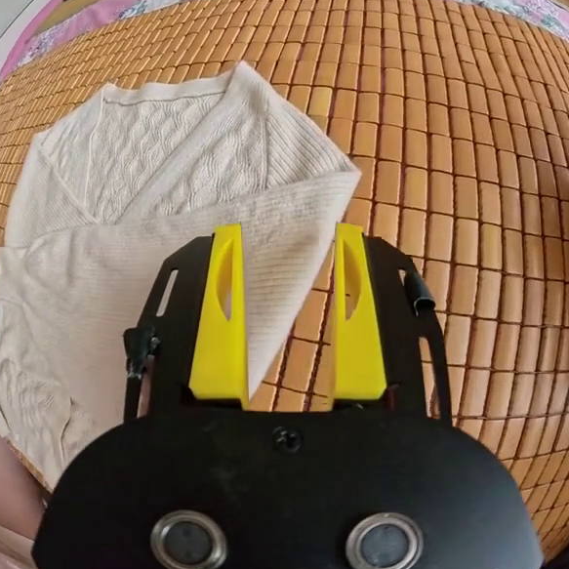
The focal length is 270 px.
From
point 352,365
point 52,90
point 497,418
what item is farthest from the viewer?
point 52,90

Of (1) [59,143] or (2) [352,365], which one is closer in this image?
(2) [352,365]

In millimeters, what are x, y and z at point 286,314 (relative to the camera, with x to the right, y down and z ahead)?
(2, 24, 222)

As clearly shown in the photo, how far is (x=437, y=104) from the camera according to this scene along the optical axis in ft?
0.756

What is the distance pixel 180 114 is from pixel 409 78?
287 mm

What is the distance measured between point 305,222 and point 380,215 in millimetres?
69

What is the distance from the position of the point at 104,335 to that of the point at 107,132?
0.286 meters

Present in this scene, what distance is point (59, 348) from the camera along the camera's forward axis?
0.289 metres

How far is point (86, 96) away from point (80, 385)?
482 millimetres

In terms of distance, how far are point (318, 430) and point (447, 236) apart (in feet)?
0.756

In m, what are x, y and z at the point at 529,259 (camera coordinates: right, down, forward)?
(0.235, -0.011, 0.203)

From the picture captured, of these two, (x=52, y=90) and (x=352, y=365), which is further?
(x=52, y=90)

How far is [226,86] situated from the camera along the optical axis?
27.4 cm

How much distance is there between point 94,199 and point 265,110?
0.833ft

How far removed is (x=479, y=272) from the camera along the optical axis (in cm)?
21.5

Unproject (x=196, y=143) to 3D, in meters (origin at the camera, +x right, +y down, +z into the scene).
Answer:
(-0.101, -0.154, 0.272)

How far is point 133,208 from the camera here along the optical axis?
11.22 inches

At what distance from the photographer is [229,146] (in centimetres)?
26.1

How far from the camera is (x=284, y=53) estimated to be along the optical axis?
0.270m

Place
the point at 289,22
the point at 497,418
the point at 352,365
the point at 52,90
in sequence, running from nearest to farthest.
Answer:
the point at 352,365 < the point at 497,418 < the point at 289,22 < the point at 52,90

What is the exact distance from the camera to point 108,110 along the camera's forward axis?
0.318 metres

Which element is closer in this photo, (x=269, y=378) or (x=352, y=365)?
(x=352, y=365)

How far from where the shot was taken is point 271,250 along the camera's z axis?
0.776 ft
